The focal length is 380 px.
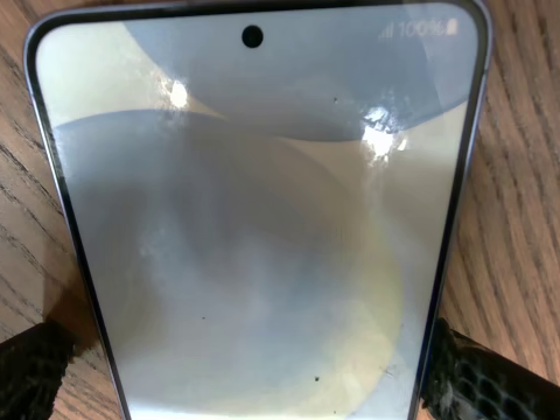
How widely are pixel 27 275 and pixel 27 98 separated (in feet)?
0.138

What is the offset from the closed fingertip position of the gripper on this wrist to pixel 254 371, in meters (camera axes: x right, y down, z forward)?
(0.003, 0.007, 0.000)

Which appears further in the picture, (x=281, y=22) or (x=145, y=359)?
(x=145, y=359)

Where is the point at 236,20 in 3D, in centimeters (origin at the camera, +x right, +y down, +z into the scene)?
(-0.7, -3.2, 6.2)

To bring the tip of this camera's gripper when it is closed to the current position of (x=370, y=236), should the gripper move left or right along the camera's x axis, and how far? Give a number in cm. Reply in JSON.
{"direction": "right", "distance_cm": 2.8}

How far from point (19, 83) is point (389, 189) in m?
0.075

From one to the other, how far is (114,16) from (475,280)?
9.7cm

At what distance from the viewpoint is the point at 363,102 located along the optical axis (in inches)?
2.74

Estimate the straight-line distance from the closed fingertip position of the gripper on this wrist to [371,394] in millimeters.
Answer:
36

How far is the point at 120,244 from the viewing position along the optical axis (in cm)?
7.8

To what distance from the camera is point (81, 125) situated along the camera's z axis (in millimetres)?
68

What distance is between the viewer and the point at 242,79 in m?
0.066

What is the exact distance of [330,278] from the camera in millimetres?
85

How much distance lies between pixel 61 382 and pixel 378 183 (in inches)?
3.66

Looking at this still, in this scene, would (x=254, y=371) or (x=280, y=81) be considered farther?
(x=254, y=371)

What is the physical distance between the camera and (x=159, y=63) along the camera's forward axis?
64 millimetres

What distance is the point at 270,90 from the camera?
0.067 m

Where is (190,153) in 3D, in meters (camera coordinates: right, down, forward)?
(-0.017, -0.011, 0.071)

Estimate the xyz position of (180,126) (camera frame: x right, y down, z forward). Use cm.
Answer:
(-1.8, -1.5, 6.9)

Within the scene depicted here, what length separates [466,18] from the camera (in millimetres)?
66

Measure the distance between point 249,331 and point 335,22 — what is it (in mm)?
67

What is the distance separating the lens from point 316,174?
0.075 metres

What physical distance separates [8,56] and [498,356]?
4.42 inches
